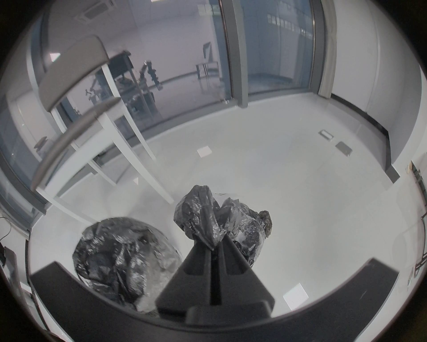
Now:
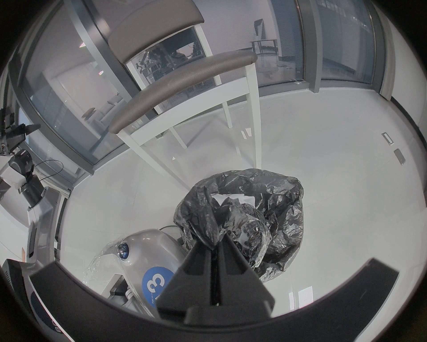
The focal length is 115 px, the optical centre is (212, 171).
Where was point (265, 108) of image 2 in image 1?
[189, 132]
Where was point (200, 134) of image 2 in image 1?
[128, 168]
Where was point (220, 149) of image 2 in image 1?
[142, 184]
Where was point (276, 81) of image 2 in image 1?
[204, 104]
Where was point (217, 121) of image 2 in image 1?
[145, 153]
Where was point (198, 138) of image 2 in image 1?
[126, 173]
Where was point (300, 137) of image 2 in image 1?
[217, 160]
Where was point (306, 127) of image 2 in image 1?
[226, 147]
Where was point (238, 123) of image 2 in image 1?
[162, 153]
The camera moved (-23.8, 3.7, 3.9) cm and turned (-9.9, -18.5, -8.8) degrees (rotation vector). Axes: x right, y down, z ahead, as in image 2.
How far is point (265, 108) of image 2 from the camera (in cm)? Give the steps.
Match in image 1: (189, 132)
Lens distortion: too large to triangulate
Estimated depth: about 74.1 cm
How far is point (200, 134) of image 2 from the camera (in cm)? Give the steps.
Match in image 1: (128, 168)
Lens distortion: too large to triangulate
Estimated depth: about 79.8 cm
